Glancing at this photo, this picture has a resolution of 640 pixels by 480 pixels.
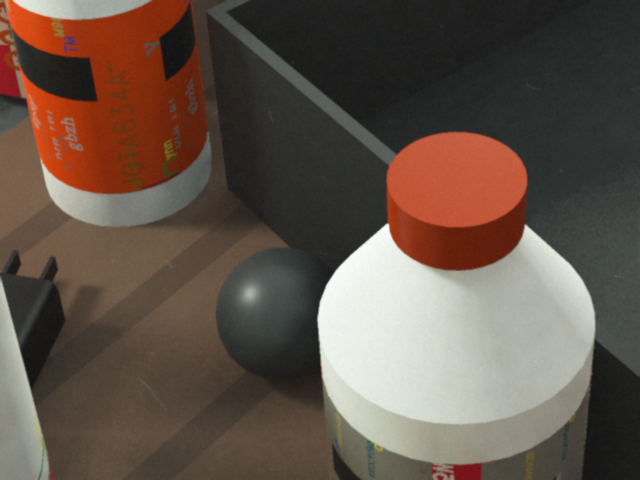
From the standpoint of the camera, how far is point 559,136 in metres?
0.58

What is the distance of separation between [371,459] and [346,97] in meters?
0.21

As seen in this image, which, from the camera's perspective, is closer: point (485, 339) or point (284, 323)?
point (485, 339)

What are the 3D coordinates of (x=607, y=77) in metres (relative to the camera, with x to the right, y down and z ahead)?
(0.102, -0.058, 0.601)

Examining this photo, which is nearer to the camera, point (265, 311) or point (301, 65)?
point (265, 311)

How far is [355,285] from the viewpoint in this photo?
1.254ft

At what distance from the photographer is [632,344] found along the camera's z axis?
511 millimetres

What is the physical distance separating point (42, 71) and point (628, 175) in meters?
0.20

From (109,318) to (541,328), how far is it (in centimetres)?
19.9

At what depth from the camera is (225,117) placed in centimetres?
54.7

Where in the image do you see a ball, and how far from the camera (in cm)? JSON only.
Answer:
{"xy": [274, 313], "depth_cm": 48.4}

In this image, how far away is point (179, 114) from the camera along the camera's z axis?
0.54m

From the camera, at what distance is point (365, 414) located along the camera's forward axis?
38.0cm

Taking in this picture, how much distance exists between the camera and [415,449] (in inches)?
14.91

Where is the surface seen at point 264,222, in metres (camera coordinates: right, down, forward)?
(-0.018, -0.006, 0.561)

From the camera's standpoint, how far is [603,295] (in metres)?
0.53

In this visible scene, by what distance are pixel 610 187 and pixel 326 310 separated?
0.20m

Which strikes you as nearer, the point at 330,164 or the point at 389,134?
the point at 330,164
